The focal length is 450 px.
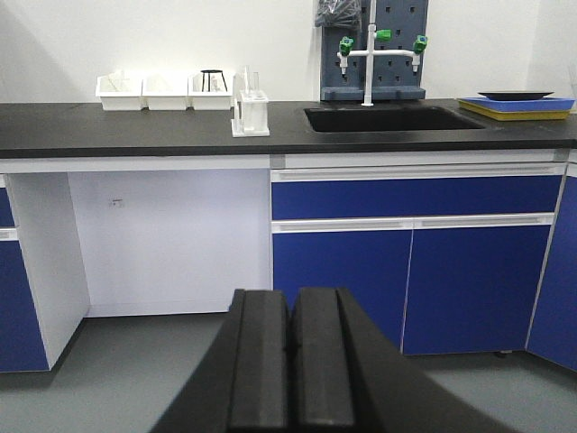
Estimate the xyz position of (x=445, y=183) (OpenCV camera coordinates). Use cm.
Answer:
(41.9, -5.2, 119.5)

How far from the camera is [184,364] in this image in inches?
55.61

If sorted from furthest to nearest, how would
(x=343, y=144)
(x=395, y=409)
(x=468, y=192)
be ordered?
(x=468, y=192) → (x=343, y=144) → (x=395, y=409)

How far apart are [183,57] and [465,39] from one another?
3.669 feet

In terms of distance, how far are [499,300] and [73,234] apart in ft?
4.479

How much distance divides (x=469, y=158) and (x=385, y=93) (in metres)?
0.646

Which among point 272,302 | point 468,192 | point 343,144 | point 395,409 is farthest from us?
point 468,192

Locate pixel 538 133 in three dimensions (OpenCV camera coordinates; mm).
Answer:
(685, -192, 1233)

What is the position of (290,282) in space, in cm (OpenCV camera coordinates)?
(0.6, 22.7, 126.7)

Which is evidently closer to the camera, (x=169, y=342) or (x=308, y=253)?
(x=308, y=253)

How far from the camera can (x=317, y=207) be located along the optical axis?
1195 mm

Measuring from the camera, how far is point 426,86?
6.069 feet

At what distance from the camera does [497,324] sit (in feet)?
4.401

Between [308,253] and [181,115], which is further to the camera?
[181,115]

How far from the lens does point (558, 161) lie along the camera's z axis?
1191mm

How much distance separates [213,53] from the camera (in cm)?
174.9

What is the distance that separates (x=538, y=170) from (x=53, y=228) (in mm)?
1403

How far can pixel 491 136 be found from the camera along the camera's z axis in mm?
1188

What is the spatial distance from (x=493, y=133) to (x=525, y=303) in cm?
51.4

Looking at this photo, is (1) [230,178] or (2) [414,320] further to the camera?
(1) [230,178]

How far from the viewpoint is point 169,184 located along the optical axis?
1511 millimetres

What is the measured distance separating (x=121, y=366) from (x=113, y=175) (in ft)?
2.019

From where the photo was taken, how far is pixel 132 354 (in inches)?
58.01
